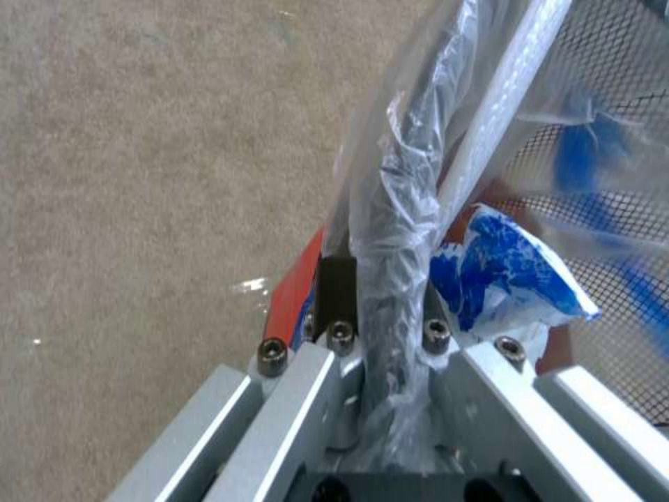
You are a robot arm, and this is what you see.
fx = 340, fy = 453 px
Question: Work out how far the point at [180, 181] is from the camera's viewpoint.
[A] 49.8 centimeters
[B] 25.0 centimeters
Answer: A

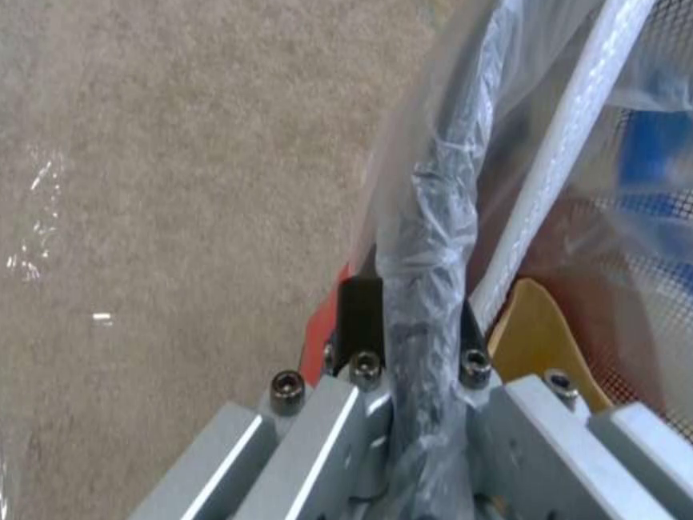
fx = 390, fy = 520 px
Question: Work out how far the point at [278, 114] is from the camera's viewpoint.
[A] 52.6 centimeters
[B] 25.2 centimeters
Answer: A

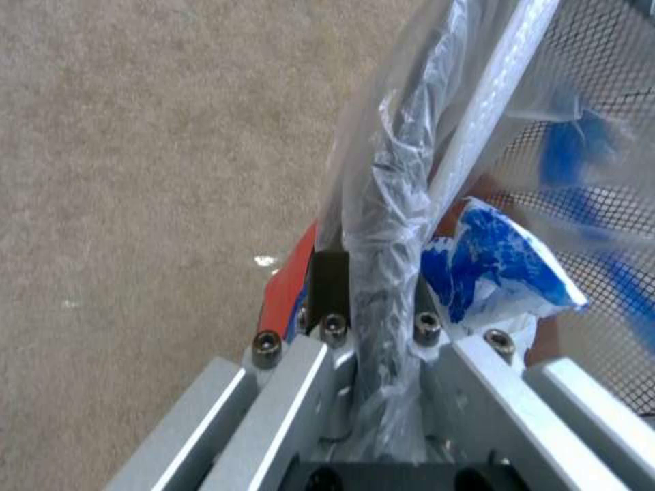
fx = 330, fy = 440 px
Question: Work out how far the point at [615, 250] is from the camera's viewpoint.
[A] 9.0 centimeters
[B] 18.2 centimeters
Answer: B

